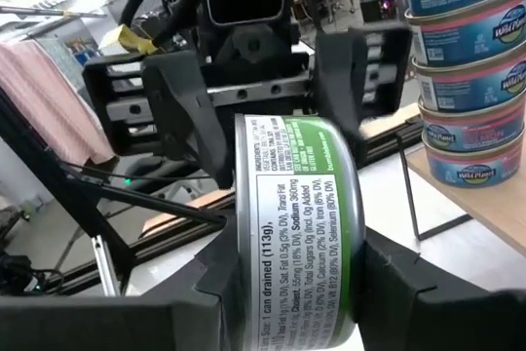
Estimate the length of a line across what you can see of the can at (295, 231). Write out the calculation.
True size ~ 3.5 cm
Opposite edges: (238, 233), (365, 229)
Size in pixels = sqrt((365 - 238)**2 + (233 - 229)**2) = 127 px
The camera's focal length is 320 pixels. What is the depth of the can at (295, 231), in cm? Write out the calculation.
Distance = focal length * true size / size in pixels = 320 * 3.5 / 127 = 8.8 cm
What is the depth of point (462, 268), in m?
0.402
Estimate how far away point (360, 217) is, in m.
0.089
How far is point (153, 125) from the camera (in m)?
0.190
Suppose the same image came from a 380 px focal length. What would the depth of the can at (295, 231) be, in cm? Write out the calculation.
Distance = focal length * true size / size in pixels = 380 * 3.5 / 127 = 10.5 cm
